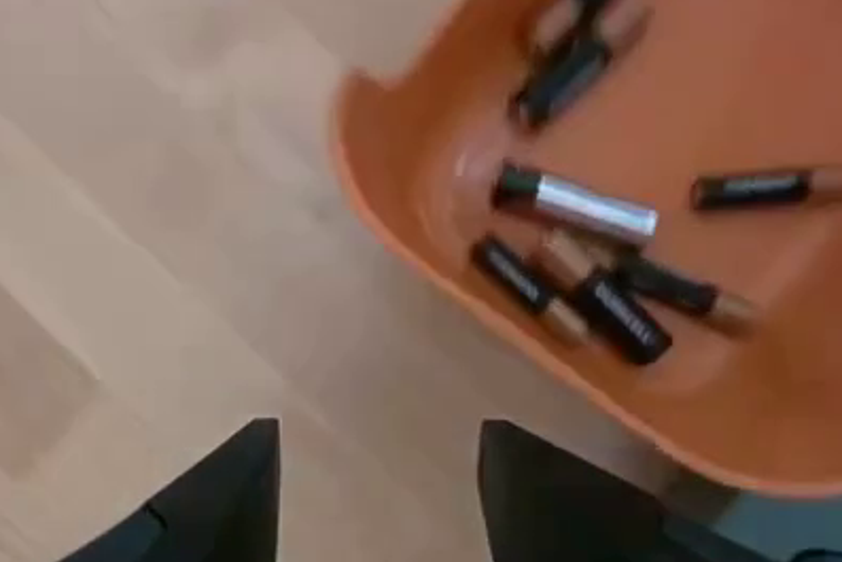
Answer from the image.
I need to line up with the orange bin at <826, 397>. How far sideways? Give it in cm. right: 10.7 cm
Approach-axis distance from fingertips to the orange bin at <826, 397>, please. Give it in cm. 4.7 cm
